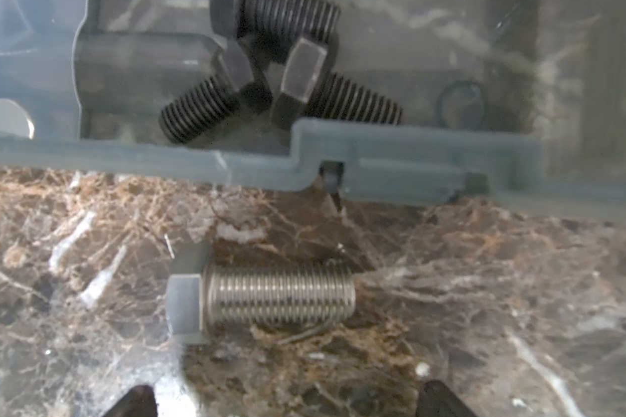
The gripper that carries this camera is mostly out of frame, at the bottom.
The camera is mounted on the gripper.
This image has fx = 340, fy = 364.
<question>how far in front of the tool tip is the silver bolt at pixel (214, 294), along the approach
(Unit: inches)</question>
<answer>0.3 inches</answer>
<question>Move the end effector until it points at the black screw at pixel (253, 2) — how far in each direction, sideways and vertical?
a) left by 0.4 inches, down by 3.7 inches
b) left by 0.4 inches, up by 3.7 inches</question>
<answer>b</answer>
<question>sideways move needed to align with the silver bolt at pixel (214, 294)? (Unit: inches)</question>
<answer>Left by 0.8 inches</answer>
<question>What's the forward offset of the black screw at pixel (253, 2) from the fingertips along the tool axis?
a) 2.9 inches
b) 1.5 inches</question>
<answer>b</answer>
